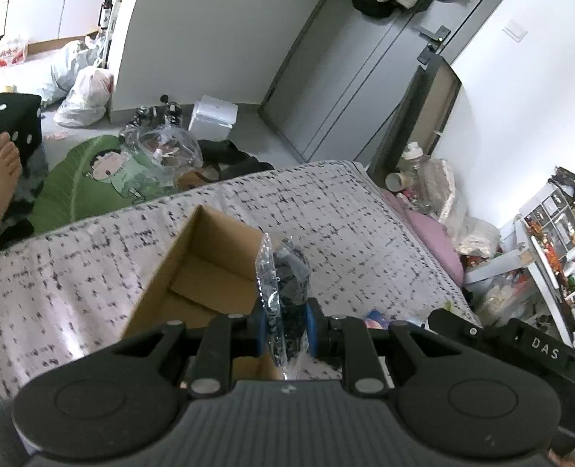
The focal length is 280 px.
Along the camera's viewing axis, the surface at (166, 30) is 86.8 cm out.
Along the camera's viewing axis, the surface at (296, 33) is 126.5 cm out.
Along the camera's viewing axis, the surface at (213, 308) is 34.2 cm out.
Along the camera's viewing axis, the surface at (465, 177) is 95.4 cm out.
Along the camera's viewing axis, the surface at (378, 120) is 116.7 cm out.
